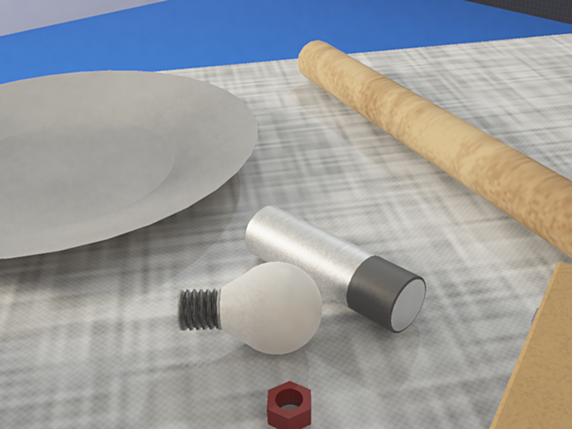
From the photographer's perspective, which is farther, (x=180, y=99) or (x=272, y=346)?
(x=180, y=99)

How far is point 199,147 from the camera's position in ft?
1.115

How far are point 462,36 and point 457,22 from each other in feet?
0.771

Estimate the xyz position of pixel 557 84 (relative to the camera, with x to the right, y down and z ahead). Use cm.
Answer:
(16.6, -8.0, 41.7)

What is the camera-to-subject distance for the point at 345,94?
38.2cm

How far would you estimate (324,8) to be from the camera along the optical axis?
3724 millimetres

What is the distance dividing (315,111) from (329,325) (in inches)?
7.39

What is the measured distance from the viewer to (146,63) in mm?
3047

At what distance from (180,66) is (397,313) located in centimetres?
289.8

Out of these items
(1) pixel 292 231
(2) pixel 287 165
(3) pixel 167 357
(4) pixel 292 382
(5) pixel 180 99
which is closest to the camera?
(4) pixel 292 382

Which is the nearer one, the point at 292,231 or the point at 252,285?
the point at 252,285

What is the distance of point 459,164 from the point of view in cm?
30.1

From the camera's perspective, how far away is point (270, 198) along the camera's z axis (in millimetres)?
313

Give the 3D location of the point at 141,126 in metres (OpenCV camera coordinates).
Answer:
(-0.080, -0.049, 0.378)

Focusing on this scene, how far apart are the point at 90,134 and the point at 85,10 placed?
366.7 centimetres

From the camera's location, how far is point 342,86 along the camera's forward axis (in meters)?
0.384

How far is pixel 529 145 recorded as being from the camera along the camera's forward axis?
1.143 ft
